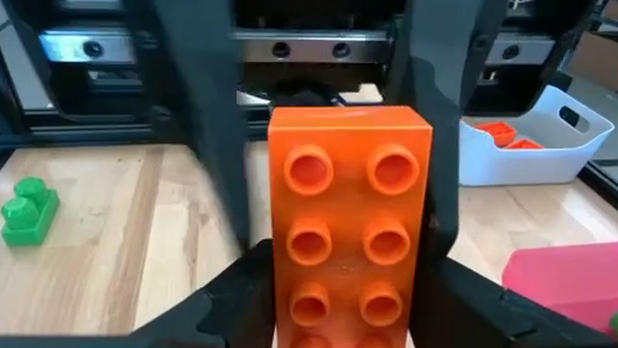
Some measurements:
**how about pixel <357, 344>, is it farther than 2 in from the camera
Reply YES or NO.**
YES

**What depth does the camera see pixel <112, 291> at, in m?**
0.324 m

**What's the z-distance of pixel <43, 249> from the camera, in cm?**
35.5 cm

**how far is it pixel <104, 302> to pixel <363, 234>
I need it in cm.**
30.4 cm

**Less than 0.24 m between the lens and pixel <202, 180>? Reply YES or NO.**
NO

